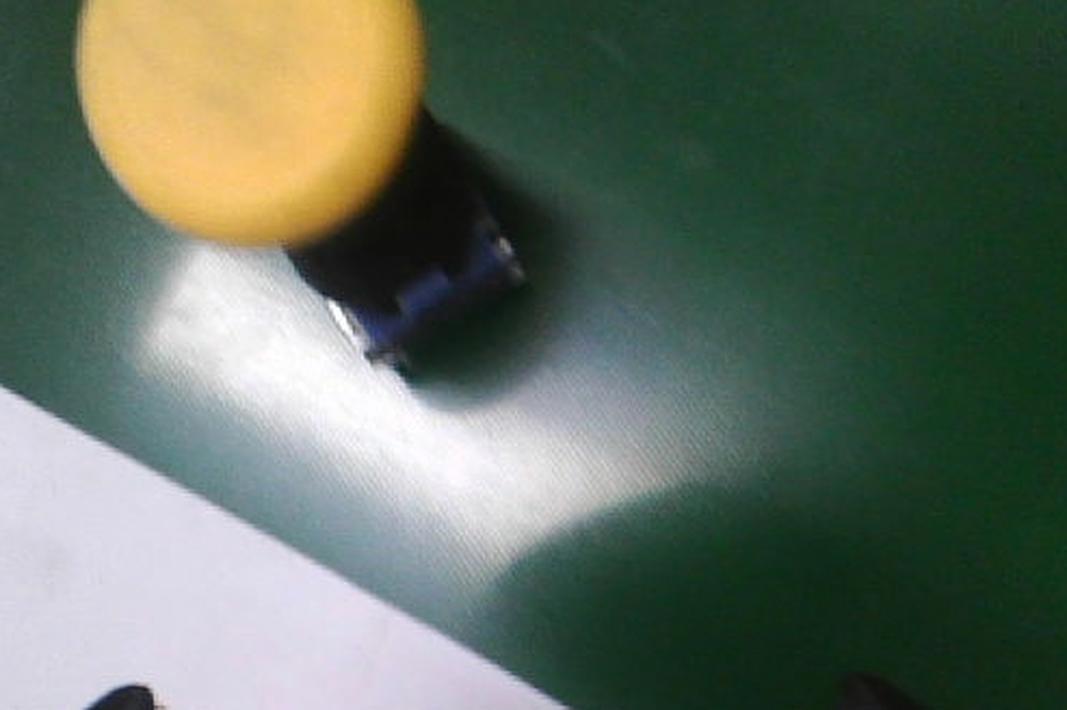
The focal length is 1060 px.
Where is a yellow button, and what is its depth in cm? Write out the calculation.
Pixel: (247, 102)
Edges: (85, 111), (418, 111)
Size in pixels = 418 − 85 = 333 px
True size ≈ 3.1 cm
Depth = focal length × true size ÷ size in pixels = 1060 × 3.1 ÷ 333 = 9.9 cm
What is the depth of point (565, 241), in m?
0.183
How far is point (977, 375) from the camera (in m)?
0.173
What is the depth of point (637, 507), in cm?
18.0
